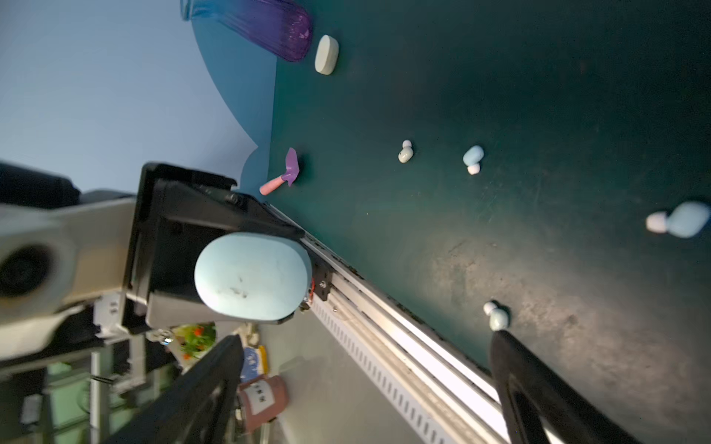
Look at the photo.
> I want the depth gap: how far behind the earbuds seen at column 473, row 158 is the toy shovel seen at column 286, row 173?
34.0 cm
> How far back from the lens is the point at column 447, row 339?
30.5 cm
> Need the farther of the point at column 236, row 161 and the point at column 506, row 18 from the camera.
The point at column 236, row 161
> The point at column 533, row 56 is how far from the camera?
22.6 cm
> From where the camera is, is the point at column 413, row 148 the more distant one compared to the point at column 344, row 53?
No
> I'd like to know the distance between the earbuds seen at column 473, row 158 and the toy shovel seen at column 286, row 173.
44.7 cm
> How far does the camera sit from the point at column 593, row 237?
20.0 cm
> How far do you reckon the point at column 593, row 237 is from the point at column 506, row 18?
20.3 cm
